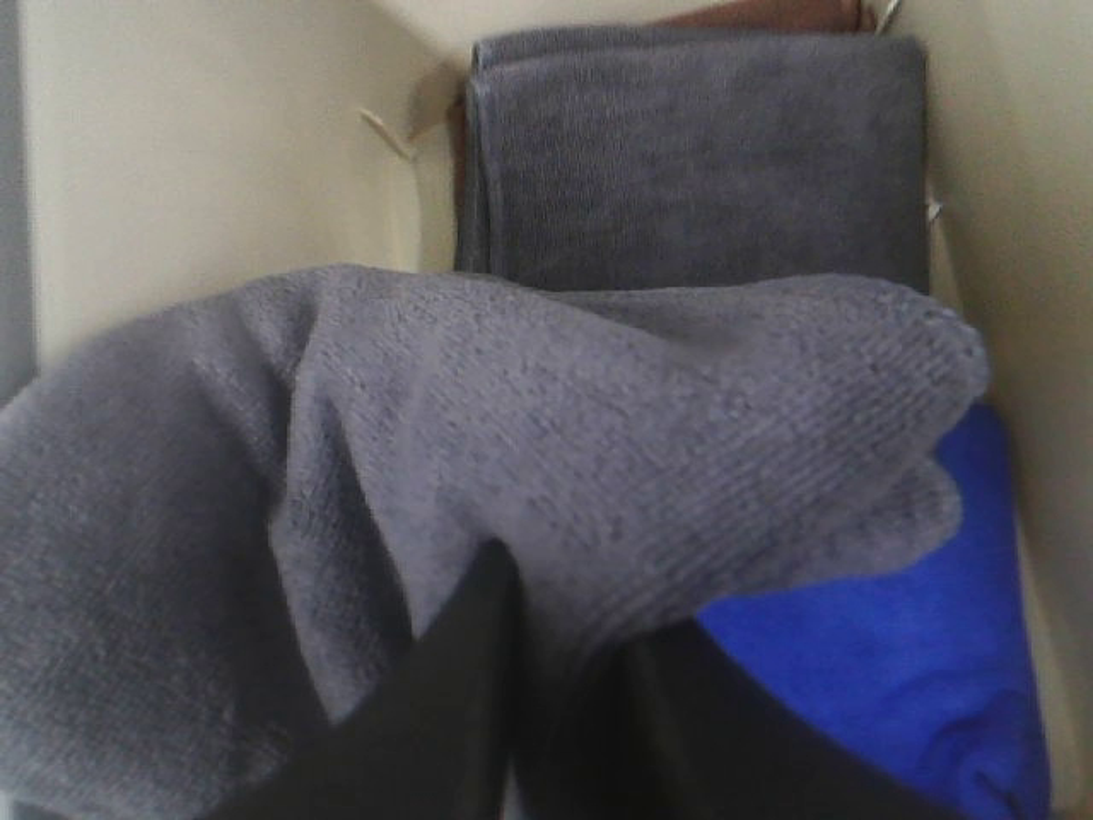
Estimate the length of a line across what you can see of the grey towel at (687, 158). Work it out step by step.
Physical span ≈ 16.1 cm
Edges: (468, 158), (921, 158)
Span in the image = 921 - 468 = 453 px
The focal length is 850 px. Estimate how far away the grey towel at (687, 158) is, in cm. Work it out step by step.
Depth = focal length * physical span / span in the image = 850 * 16.1 / 453 = 30.2 cm
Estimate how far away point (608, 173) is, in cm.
31.0
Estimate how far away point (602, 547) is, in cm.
9.2
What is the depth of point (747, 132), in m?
0.30
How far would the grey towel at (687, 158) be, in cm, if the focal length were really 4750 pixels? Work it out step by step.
Depth = focal length * physical span / span in the image = 4750 * 16.1 / 453 = 168.8 cm
